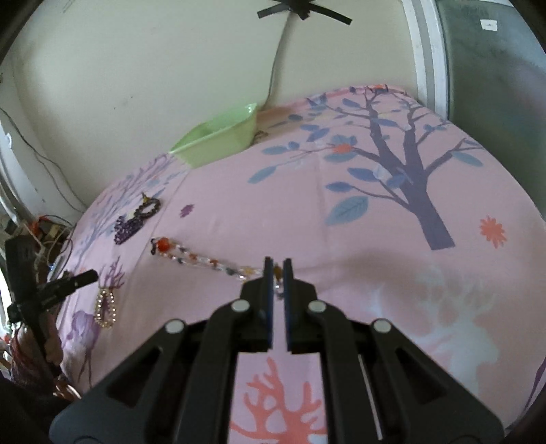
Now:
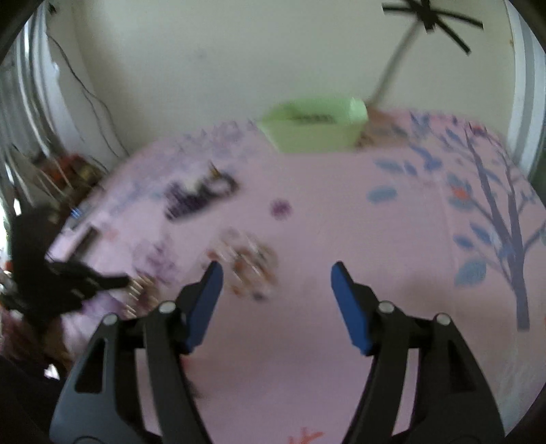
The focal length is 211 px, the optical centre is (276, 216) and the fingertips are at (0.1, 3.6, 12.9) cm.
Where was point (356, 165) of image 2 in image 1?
[246, 158]
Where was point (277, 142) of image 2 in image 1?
[187, 160]
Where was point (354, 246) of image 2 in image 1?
[234, 220]
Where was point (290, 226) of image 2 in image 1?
[192, 221]
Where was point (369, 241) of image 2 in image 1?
[246, 212]
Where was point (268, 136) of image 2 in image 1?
[179, 157]
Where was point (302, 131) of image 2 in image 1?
[200, 145]
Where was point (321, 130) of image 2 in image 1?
[214, 139]
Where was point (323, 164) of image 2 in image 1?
[222, 166]
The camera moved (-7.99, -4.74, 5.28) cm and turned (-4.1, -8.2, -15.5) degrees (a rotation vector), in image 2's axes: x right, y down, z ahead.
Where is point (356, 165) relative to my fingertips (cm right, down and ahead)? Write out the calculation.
In image 1: (246, 158)
Lens distortion: too large to triangulate
Depth by eye ≈ 26.3 cm
Right of the camera ≈ 10.7 cm
Down from the camera ≈ -6.8 cm
From the fingertips = (right, down, depth) − fingertips = (10.7, -6.8, 26.3) − (0.1, 3.6, 12.9) = (10.6, -10.4, 13.4) cm
Between the fingers? no
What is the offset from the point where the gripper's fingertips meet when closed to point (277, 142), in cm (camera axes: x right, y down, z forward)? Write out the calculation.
In image 1: (187, 160)
Lens distortion: too large to triangulate
Depth by eye ≈ 31.7 cm
Right of the camera ≈ 0.3 cm
Down from the camera ≈ -11.5 cm
From the fingertips = (right, down, depth) − fingertips = (0.3, -11.5, 31.7) − (0.1, 3.6, 12.9) = (0.2, -15.1, 18.8) cm
Between the fingers? no
